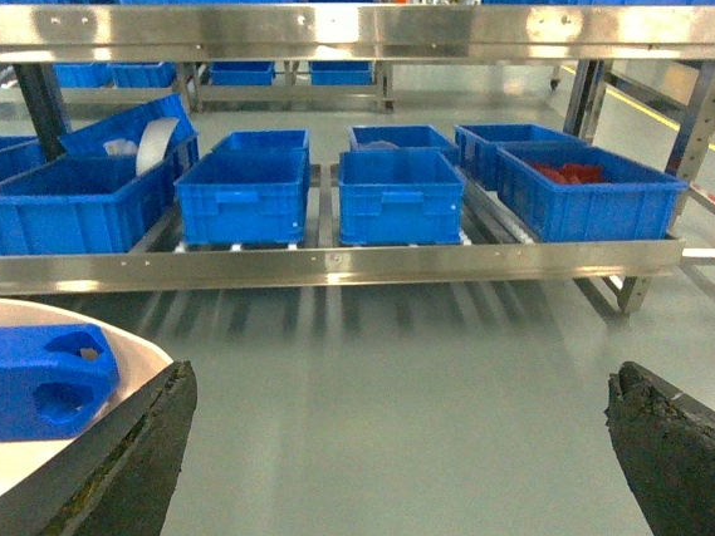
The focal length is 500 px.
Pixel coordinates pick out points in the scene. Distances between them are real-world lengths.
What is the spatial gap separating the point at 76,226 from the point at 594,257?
1.282m

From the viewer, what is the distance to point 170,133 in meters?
1.535

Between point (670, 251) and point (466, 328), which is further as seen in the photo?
point (466, 328)

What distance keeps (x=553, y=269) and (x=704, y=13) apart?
621mm

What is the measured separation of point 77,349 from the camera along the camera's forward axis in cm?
25.3

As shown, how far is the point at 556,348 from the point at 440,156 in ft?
2.211

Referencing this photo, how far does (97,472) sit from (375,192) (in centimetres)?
120.9

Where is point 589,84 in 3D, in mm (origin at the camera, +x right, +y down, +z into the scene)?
(831, -658, 1804)

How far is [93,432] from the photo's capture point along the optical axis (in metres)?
0.077

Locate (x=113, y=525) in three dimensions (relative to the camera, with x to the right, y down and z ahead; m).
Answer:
(-0.035, 0.037, 0.072)

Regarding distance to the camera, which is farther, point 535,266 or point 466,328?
point 466,328

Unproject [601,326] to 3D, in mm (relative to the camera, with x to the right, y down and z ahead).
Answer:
(758, 185, 1574)

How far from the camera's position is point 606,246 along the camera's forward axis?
1290 mm

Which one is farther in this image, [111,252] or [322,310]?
[322,310]

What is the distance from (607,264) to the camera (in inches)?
51.71

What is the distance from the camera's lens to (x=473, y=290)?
1738 millimetres

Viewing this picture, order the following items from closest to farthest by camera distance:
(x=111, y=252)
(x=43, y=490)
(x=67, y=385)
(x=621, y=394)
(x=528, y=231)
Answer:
1. (x=43, y=490)
2. (x=621, y=394)
3. (x=67, y=385)
4. (x=111, y=252)
5. (x=528, y=231)

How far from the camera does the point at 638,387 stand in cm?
8.9

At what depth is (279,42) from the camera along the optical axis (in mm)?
963

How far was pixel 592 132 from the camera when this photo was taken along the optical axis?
1875mm

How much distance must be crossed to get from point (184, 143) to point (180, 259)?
70.8 centimetres

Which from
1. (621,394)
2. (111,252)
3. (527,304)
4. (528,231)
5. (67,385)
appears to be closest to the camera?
(621,394)

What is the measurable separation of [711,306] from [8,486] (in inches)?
77.23
